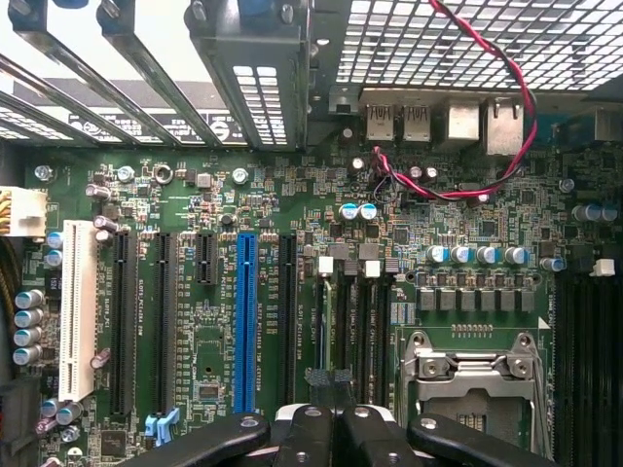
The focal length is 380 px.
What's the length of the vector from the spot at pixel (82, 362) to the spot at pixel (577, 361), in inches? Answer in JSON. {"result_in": 9.8}
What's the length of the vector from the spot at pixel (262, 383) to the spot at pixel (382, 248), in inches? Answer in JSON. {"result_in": 3.6}
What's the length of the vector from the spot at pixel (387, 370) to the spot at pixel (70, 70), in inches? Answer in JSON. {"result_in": 7.1}
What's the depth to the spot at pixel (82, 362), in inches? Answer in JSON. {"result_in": 7.2}
